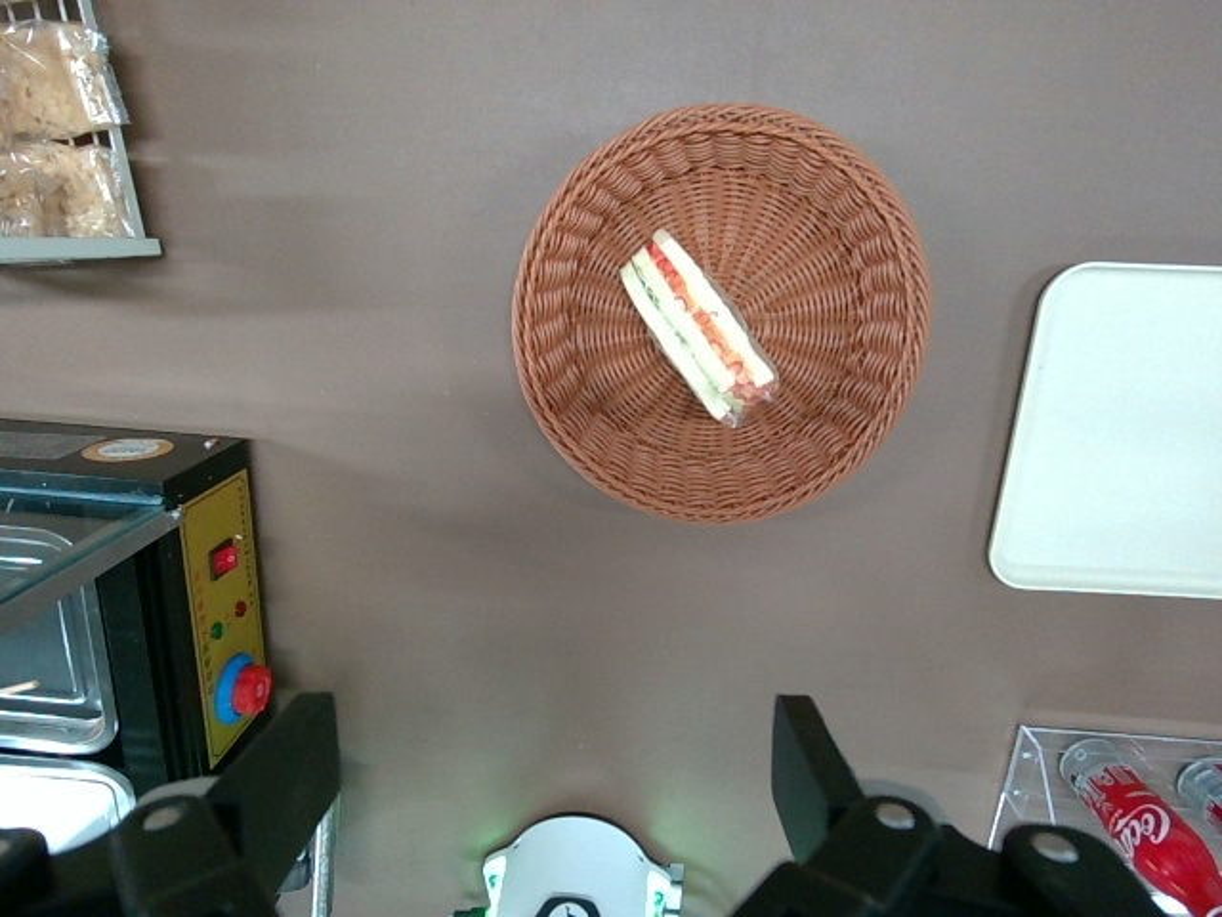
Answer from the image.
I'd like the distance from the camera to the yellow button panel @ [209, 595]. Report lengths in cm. 57.0 cm.
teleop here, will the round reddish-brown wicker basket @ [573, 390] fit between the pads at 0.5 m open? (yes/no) Yes.
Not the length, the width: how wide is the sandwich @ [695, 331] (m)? 0.051 m.
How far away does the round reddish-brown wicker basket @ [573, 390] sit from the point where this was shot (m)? 0.575 m.
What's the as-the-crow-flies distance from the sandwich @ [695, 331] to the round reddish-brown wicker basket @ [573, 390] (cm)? 12.8 cm.
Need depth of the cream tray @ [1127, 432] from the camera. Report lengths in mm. 583 mm.
